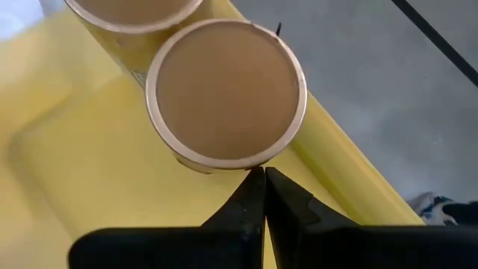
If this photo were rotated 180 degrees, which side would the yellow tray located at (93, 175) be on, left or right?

Right.

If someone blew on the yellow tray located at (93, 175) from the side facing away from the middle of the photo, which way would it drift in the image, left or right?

Right.

